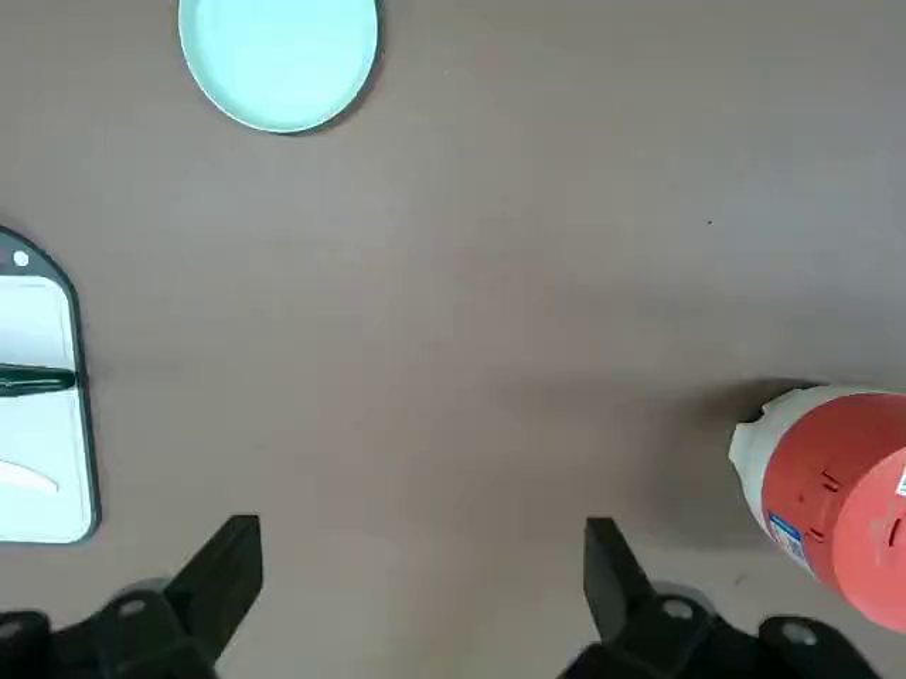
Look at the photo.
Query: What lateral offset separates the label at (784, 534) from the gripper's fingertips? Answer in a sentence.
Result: The lateral move that lines the hand up with the label at (784, 534) is 11.3in right.
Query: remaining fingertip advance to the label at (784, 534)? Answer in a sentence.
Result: The axial distance from the jaws to the label at (784, 534) is 11.9in.
